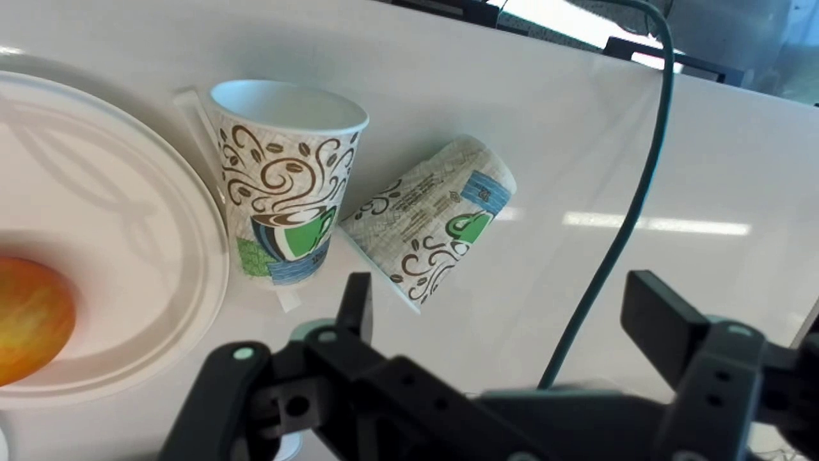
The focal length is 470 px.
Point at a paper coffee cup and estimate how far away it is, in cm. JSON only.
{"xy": [288, 186], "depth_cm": 25.2}
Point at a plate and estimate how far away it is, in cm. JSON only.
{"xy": [147, 166], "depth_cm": 29.3}
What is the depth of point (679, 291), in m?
0.535
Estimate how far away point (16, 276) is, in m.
0.276
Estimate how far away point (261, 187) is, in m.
0.252
